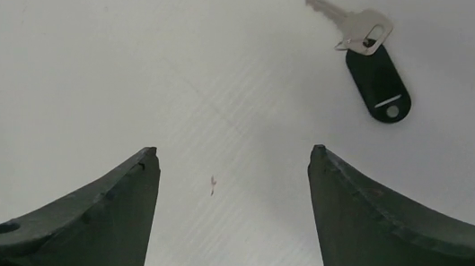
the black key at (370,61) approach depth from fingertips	0.071 metres
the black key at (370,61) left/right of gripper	Right
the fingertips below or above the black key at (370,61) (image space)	Below
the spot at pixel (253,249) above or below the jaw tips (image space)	Below
